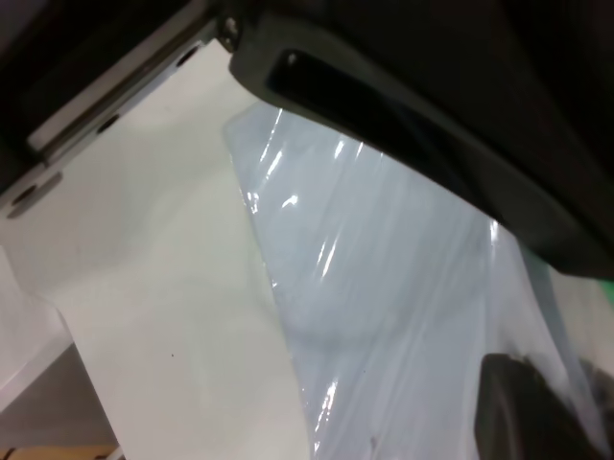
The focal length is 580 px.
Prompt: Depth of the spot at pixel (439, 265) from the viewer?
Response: Looks like 0.306 metres.

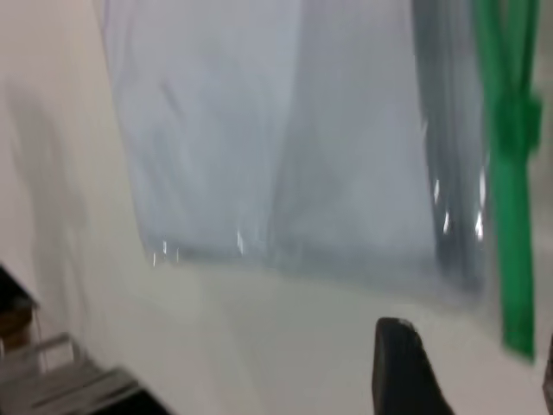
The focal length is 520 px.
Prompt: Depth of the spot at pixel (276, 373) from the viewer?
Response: Looks like 0.243 metres.

